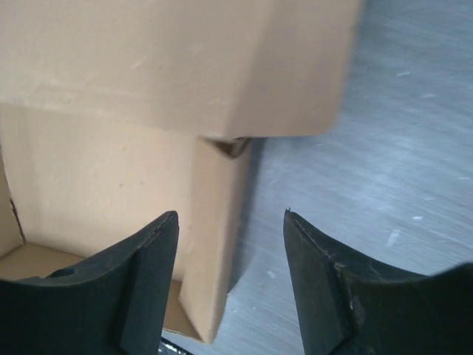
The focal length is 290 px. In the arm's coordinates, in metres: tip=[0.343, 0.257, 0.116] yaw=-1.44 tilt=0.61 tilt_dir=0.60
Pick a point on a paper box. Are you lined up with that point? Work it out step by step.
Paper box: pixel (87, 180)
Going straight down, the gripper lands at: (267, 162)
Error right in the image ≈ -0.197 m
Error up in the image ≈ -0.038 m
Image right, in the arm's axes = (cos(yaw), sin(yaw)) = (cos(-1.44), sin(-1.44)) = (0.130, -0.991)
Image up, in the arm's axes = (-sin(yaw), cos(yaw)) = (0.991, 0.130)
Move = error right × image right + error up × image up = -0.197 × (0.130, -0.991) + (-0.038) × (0.991, 0.130) = (-0.063, 0.190) m
Target = tip + move = (0.343, 0.257) + (-0.063, 0.190) = (0.280, 0.447) m
Length of the move = √((-0.063)² + 0.190²) = 0.200 m
Lined up (within 0.02 m)? 0.200 ≥ 0.02, so no
